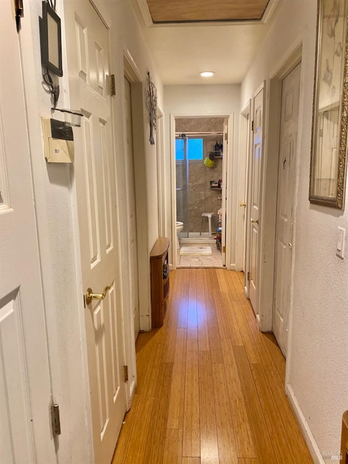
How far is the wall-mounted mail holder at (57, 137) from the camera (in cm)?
86.3
